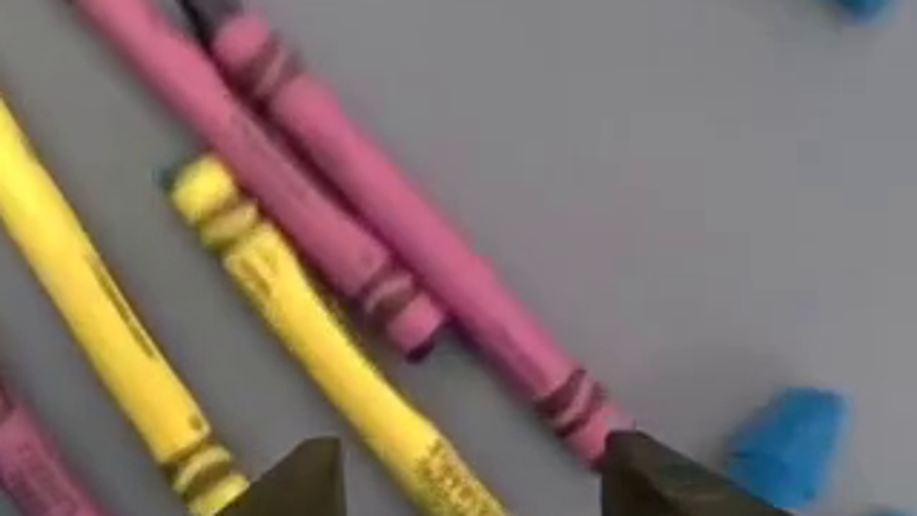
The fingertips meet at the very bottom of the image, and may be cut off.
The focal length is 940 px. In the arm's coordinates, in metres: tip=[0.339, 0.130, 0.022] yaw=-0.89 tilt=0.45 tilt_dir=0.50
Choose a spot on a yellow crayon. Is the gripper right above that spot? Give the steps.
Yellow crayon: pixel (371, 417)
Where the gripper would land: (451, 479)
Gap right in the picture ≈ -0.011 m
Gap up in the picture ≈ 0.009 m
Picture right, in the arm's axes = (cos(yaw), sin(yaw)) = (cos(-0.89), sin(-0.89)) = (0.629, -0.777)
Picture up, in the arm's axes = (-sin(yaw), cos(yaw)) = (0.777, 0.629)
Move = gap right × picture right + gap up × picture up = -0.011 × (0.629, -0.777) + 0.009 × (0.777, 0.629) = (0.000, 0.014) m
Goal = tip + move = (0.339, 0.130) + (0.000, 0.014) = (0.339, 0.144) m
Length of the move = √(0.000² + 0.014²) = 0.014 m
Lined up (within 0.02 m)? 0.014 < 0.02, so yes
